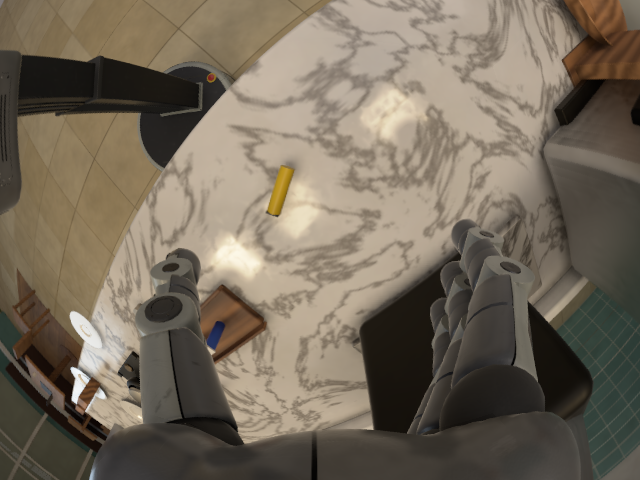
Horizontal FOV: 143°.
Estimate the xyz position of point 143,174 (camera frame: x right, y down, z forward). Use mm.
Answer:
(-1167, -433, 1376)

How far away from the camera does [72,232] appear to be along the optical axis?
1.54 metres

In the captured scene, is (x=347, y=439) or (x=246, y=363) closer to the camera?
(x=347, y=439)

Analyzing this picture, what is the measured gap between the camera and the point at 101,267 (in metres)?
1.67

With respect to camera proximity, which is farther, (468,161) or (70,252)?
(70,252)

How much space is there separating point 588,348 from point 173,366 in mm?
3494

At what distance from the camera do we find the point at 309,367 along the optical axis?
63.7cm

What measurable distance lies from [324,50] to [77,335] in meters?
3.97

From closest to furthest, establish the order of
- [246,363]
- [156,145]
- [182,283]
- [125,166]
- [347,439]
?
[347,439] < [182,283] < [246,363] < [156,145] < [125,166]

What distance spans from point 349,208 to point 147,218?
1.413 feet

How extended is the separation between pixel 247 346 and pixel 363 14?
77.5cm

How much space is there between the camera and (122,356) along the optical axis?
677 mm

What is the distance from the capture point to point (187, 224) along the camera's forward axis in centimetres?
47.6

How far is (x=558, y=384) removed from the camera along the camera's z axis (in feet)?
0.55

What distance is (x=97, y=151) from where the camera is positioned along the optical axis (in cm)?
128.8

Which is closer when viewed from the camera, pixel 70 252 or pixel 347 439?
pixel 347 439

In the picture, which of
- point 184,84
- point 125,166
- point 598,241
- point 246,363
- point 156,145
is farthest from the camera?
point 125,166

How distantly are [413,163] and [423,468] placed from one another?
467 mm

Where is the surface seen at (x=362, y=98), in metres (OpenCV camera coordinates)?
(0.072, -0.240, 0.385)

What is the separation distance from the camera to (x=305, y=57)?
35.6 centimetres

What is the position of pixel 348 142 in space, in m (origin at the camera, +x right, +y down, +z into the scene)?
(0.049, -0.167, 0.416)

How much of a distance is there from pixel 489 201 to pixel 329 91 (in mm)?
386

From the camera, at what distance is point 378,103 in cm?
38.8
